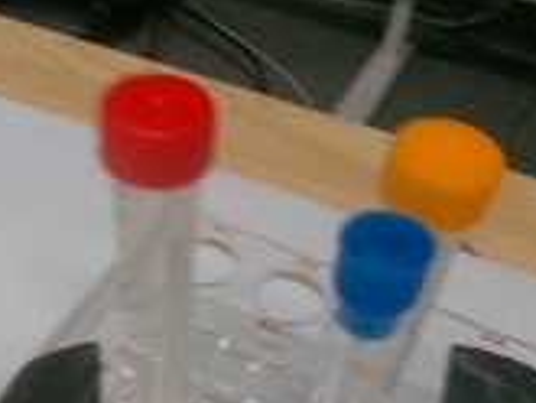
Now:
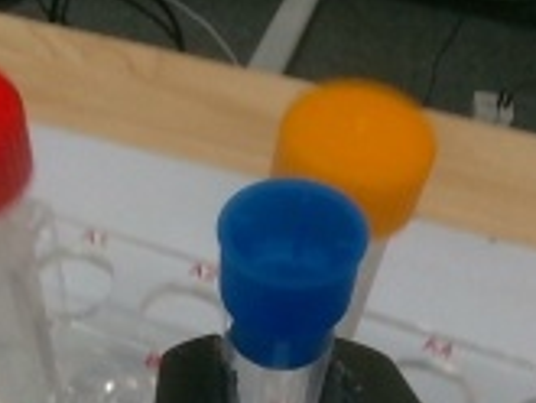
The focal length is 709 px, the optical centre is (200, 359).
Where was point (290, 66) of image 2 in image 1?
[373, 120]
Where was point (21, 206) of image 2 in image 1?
[195, 188]
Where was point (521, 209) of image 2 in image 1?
out of view
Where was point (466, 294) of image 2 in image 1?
[522, 326]
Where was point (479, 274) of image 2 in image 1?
[535, 311]
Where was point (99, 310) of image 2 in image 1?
[222, 283]
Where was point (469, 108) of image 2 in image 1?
out of view
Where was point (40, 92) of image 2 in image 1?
hidden
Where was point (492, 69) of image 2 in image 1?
out of view
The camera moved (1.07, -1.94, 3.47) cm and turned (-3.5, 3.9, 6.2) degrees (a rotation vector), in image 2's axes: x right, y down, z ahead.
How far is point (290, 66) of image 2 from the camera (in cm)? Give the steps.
In image 1: (373, 120)
Lens distortion: small
Without the rotation = (373, 120) rotated by (3.5, -3.9, -6.2) degrees = (297, 59)
Parallax in x = 297 - 290 = 7 px, too small to triangulate
Depth ≈ 137.1 cm
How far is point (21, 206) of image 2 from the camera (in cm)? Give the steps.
In image 1: (195, 188)
Lens distortion: small
Without the rotation = (195, 188) rotated by (3.5, -3.9, -6.2) degrees = (125, 145)
Parallax in x = 125 - 21 = 104 px
Pixels from centre = 125 - 200 = -75 px
Depth = (focal length * move right - pixels from centre * move ahead) / parallax = (709 * 1.07 - (-75) * 3.47) / 104 = (758.63 - (-260.25)) / 104 = 1018.88 / 104 = 9.8 cm
